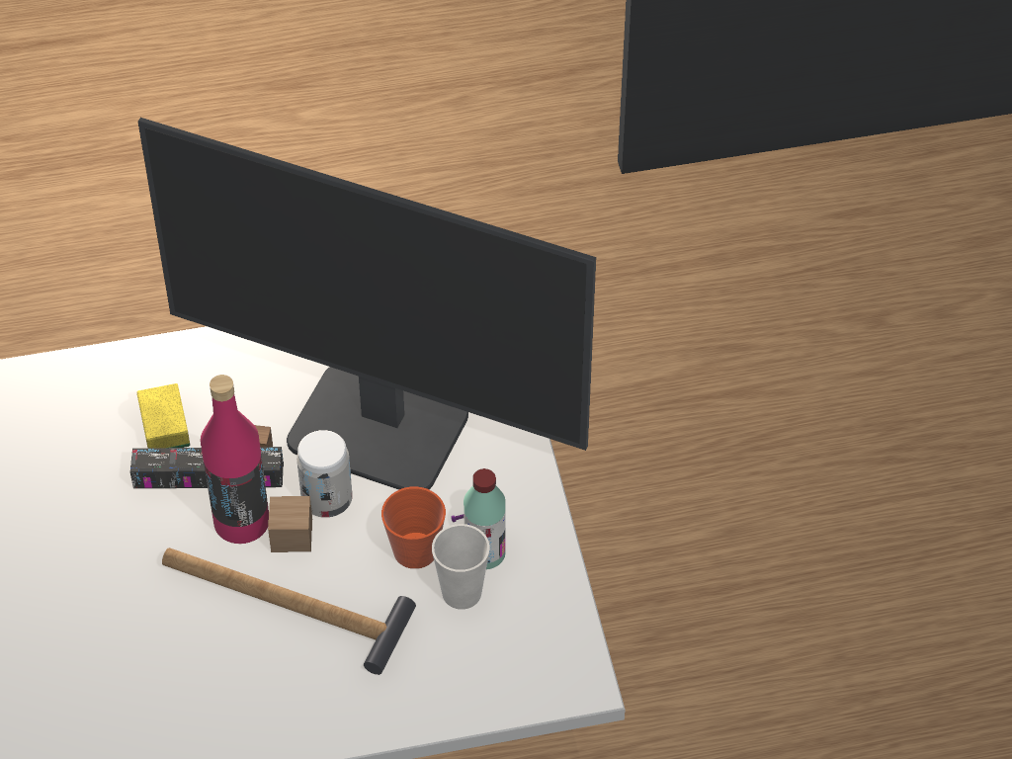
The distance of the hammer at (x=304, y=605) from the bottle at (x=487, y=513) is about 0.27 m.
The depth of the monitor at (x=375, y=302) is 3.19 m.
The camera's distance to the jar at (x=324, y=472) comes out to 3.24 m.
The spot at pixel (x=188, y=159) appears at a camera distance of 3.11 m.
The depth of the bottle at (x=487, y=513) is 3.17 m.
